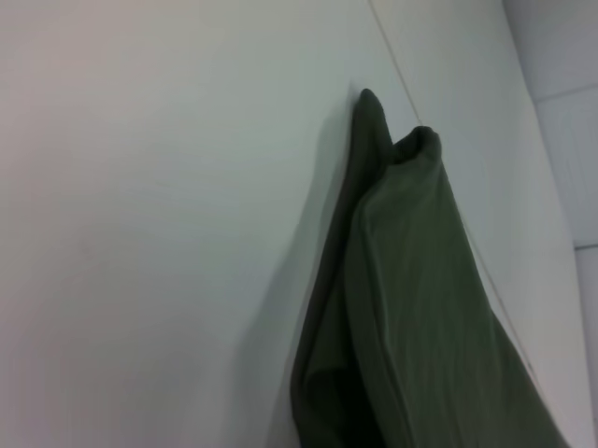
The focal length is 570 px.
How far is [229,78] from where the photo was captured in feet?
0.671

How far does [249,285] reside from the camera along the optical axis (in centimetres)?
19.4

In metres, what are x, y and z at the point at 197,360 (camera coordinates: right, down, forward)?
(-0.027, 0.039, 0.165)

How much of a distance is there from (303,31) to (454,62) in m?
0.298

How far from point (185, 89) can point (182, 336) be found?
7.8 cm

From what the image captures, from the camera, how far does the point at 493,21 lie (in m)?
0.768

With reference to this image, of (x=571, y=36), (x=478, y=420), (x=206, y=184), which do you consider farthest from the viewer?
(x=571, y=36)

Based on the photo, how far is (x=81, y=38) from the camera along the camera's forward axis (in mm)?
149

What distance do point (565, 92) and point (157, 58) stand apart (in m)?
0.954

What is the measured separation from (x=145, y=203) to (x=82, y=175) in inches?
0.82

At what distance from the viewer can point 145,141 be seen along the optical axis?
6.39 inches

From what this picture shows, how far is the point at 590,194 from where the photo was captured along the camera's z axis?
110.7cm

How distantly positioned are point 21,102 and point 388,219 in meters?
0.175

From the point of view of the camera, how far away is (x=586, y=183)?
1.091m

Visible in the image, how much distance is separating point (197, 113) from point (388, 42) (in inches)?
8.48

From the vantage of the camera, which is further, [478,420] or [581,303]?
[581,303]

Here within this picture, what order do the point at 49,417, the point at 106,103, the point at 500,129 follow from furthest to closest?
the point at 500,129, the point at 106,103, the point at 49,417

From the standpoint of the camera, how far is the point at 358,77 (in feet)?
1.023

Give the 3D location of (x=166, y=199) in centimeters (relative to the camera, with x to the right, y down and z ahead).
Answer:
(-3.7, -0.8, 16.6)

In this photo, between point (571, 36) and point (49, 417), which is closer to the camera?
point (49, 417)

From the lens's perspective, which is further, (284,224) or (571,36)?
(571,36)

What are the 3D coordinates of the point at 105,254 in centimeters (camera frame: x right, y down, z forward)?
(-4.7, 0.7, 14.3)

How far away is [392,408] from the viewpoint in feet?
0.745
